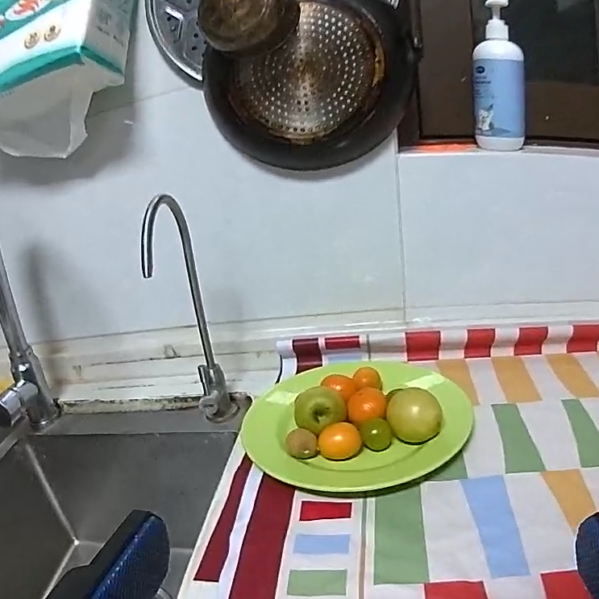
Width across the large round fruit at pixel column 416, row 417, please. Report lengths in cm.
About 4.7 cm
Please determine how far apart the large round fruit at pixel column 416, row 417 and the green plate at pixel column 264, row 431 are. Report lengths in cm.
About 14.8 cm
